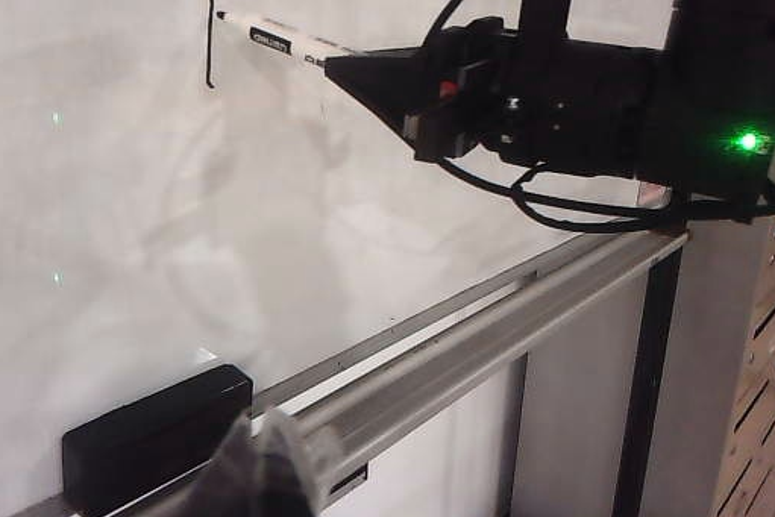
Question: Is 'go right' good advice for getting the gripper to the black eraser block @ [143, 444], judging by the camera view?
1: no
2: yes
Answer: 1

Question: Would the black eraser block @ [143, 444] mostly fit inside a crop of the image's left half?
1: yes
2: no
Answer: 1

